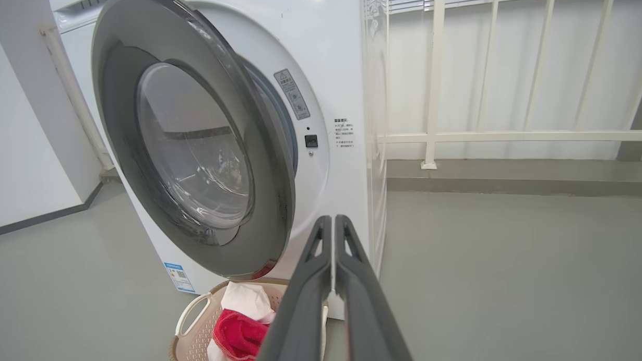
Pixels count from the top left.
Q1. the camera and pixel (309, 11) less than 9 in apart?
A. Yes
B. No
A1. B

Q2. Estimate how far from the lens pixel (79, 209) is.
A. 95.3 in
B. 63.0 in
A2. B

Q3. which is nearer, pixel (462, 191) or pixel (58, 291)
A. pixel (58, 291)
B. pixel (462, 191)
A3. A

